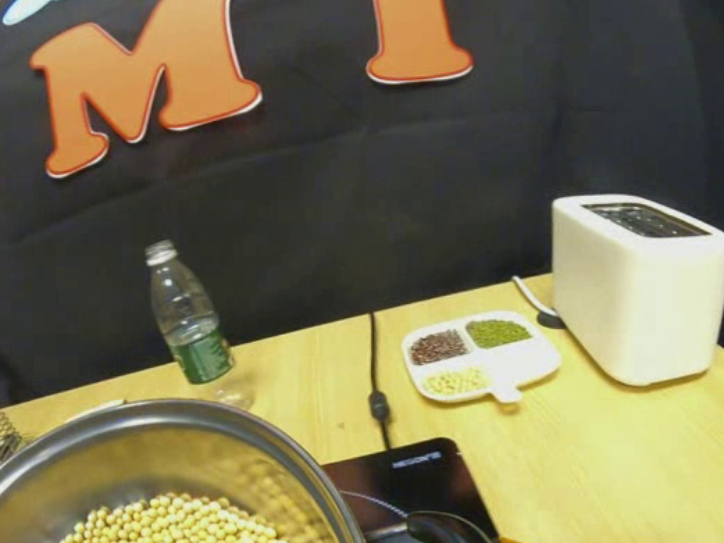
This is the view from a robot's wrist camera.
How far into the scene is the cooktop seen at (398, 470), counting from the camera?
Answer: It's about 10.7 in away.
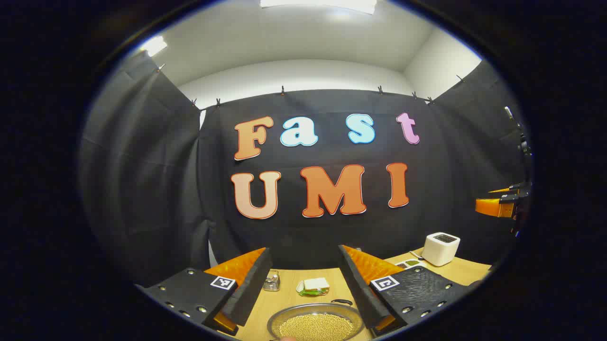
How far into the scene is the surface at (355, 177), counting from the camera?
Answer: It's about 31.4 in away.
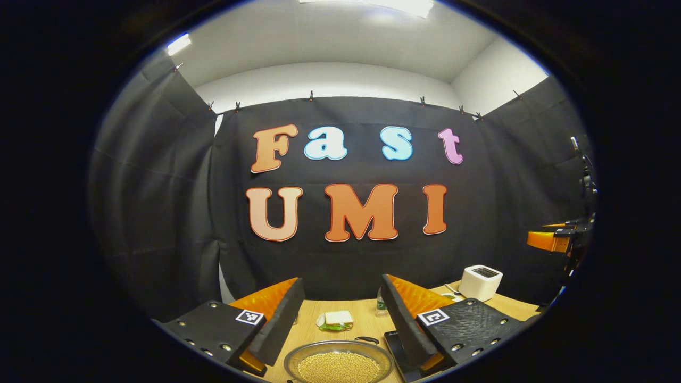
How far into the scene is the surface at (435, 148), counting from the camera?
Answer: It's about 33.0 in away.
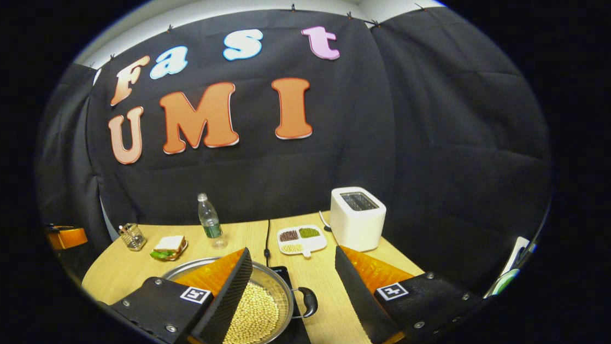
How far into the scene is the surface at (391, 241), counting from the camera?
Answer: It's about 33.1 in away.
